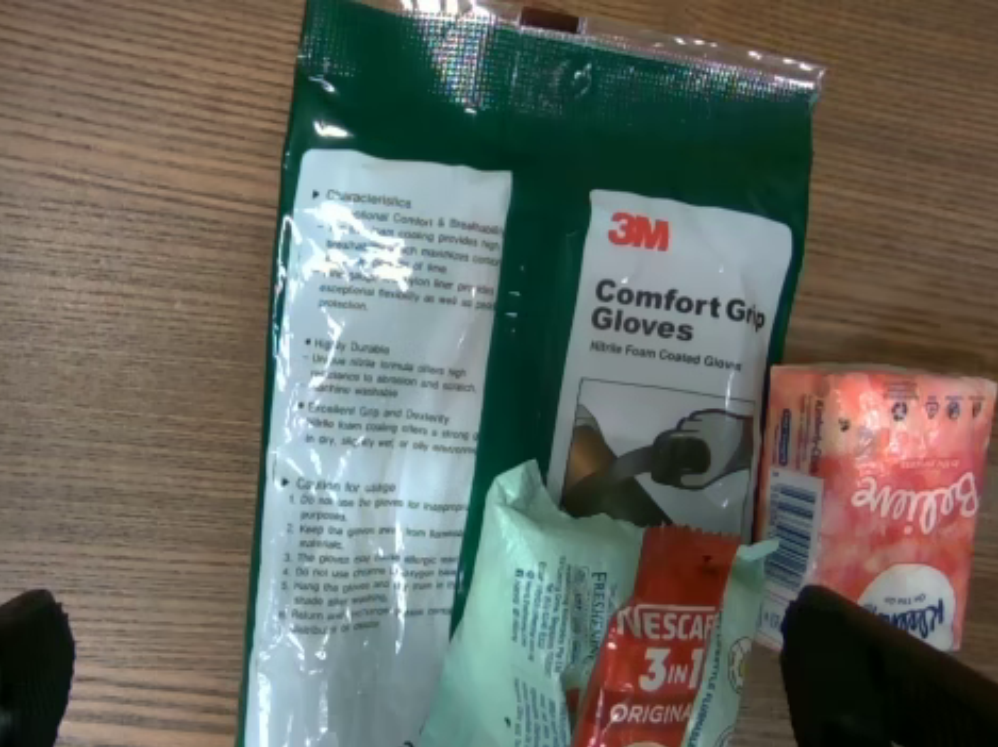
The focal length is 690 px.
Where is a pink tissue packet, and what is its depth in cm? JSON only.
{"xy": [877, 433], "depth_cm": 16.4}
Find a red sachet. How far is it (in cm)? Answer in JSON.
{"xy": [650, 662], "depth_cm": 13.1}
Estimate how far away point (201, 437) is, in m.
0.174
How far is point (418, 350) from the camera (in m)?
0.166
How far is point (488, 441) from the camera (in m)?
0.171
